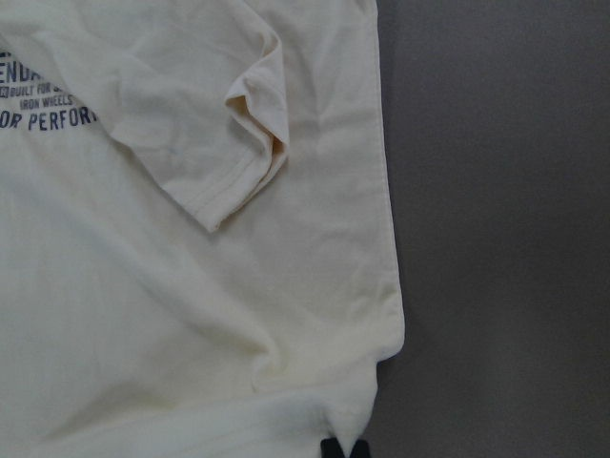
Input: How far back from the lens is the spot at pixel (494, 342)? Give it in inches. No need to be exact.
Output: Maybe 8 in.
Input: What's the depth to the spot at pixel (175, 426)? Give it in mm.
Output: Close to 202 mm.
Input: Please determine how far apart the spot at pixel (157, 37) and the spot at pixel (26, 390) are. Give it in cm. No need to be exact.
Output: Looks like 22 cm.
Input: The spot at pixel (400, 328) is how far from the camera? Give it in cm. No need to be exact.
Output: The spot at pixel (400, 328) sits about 22 cm away.
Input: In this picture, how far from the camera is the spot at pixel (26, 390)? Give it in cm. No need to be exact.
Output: It's 26 cm away.
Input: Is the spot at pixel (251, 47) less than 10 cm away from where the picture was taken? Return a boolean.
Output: false
